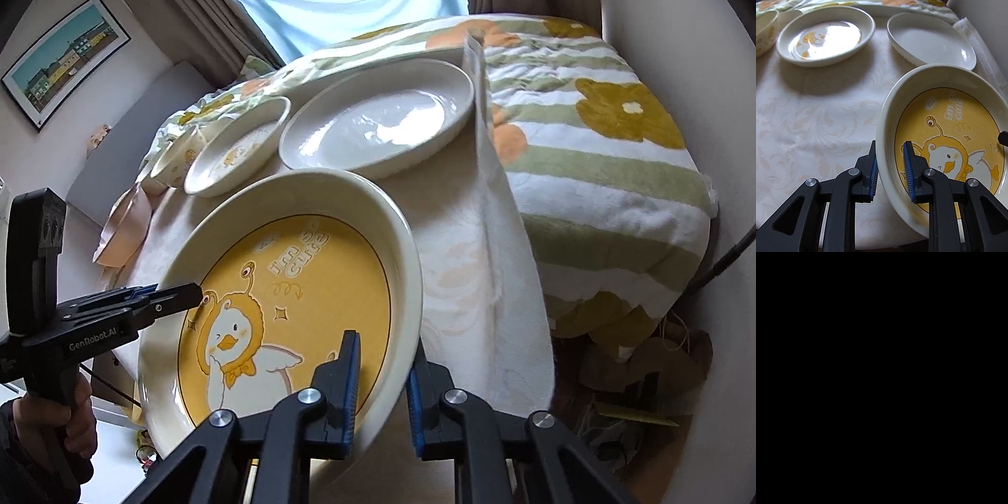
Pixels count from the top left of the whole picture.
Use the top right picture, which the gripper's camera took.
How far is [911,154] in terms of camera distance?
0.338 ft

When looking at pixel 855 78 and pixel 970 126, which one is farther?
pixel 855 78

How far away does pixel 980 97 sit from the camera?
0.535 ft

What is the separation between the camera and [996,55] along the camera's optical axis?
1.804ft

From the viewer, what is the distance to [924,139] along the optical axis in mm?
144

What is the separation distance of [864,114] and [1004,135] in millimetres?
184

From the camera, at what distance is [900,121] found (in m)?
0.143

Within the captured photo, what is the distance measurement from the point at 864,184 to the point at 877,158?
0.026 meters

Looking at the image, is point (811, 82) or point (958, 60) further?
point (958, 60)

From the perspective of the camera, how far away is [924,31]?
258 millimetres

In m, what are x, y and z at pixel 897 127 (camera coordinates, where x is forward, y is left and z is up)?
(0.141, -0.016, -0.002)

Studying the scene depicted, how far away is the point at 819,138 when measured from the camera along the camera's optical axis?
0.515 feet

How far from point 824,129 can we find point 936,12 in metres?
0.952

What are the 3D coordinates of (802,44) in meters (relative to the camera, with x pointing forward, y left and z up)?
(0.203, 0.152, 0.145)

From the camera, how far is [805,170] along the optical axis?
142 millimetres

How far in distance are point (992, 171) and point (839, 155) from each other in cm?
18.9

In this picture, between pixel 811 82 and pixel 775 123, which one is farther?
pixel 811 82
